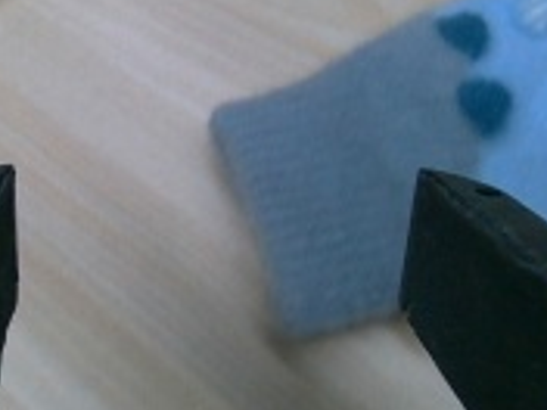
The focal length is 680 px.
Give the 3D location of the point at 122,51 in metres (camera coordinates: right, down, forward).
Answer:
(-0.041, -0.042, 0.180)

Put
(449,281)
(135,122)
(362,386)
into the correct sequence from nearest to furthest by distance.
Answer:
(449,281) → (362,386) → (135,122)

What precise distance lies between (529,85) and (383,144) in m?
0.037

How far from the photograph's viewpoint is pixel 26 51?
0.588 ft

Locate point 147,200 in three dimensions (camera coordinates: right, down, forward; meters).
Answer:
(-0.031, -0.001, 0.165)

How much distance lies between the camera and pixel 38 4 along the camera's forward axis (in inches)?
7.28

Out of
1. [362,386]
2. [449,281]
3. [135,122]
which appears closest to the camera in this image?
[449,281]

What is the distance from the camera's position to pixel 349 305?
0.481ft

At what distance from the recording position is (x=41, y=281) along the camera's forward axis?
0.513 feet

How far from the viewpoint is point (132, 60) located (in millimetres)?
179

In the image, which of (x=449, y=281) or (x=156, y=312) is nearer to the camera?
(x=449, y=281)

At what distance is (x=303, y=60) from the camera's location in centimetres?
18.1

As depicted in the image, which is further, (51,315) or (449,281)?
(51,315)

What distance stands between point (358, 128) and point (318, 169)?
0.046ft

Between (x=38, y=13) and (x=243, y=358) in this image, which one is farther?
(x=38, y=13)

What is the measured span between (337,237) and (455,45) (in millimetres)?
57

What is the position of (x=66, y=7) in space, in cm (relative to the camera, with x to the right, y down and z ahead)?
(-5.9, -5.7, 18.5)

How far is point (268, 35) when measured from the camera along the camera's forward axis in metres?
0.183

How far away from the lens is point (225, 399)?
15.0 cm

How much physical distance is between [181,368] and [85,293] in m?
0.028

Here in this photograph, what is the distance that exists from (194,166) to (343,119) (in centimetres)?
3.8

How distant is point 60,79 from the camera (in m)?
0.176

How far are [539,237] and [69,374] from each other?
0.105 m
